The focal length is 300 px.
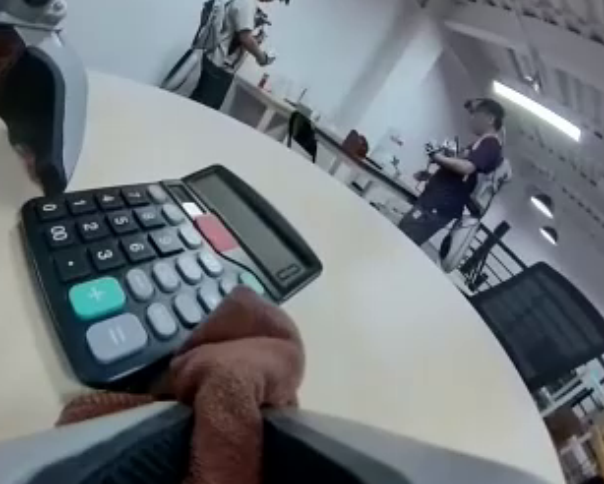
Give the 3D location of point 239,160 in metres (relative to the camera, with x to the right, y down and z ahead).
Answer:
(-0.094, -0.128, 0.448)

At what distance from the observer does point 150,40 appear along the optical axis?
2257 millimetres

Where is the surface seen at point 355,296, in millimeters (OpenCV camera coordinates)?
(60, 59, 333)

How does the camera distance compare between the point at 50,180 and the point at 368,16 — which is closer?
the point at 50,180

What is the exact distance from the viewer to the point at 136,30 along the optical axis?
2140 mm

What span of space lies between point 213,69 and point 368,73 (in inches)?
90.18

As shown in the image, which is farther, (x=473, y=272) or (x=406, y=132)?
(x=473, y=272)

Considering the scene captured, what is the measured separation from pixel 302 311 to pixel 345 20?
3.766m

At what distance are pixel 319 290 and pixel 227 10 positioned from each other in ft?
7.598

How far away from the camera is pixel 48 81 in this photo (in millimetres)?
130

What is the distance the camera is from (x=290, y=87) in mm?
3201

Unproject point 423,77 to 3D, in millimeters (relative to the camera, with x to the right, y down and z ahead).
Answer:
(1636, -2084, 3627)

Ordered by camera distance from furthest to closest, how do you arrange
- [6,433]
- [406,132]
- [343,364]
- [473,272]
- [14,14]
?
[473,272] → [406,132] → [343,364] → [14,14] → [6,433]

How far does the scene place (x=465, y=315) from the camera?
0.513 metres

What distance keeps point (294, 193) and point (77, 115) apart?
348mm

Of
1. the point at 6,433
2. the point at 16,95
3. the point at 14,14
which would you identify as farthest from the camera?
the point at 16,95

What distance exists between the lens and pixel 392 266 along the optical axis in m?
0.474

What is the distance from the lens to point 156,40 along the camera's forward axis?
7.501 feet

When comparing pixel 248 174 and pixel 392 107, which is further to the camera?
pixel 392 107

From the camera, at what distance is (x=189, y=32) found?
239.6 centimetres

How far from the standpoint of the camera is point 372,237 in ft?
1.734

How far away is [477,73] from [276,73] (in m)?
3.315

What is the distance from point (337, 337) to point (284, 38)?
3.390 m
